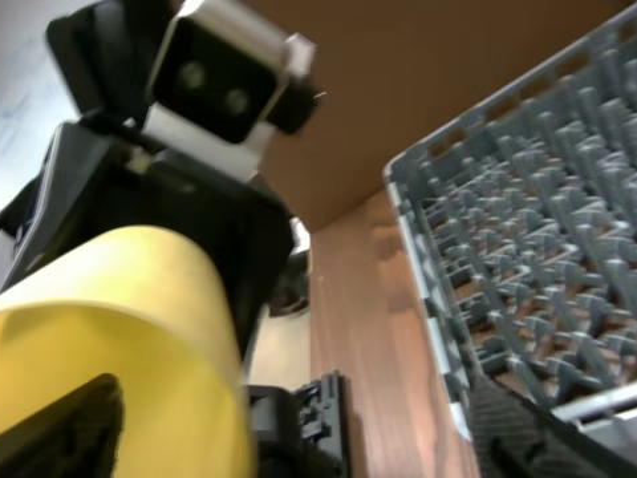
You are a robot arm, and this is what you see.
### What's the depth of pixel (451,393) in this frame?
37.0 centimetres.

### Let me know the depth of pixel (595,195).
52.6 centimetres.

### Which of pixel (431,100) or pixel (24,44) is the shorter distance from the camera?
Pixel (431,100).

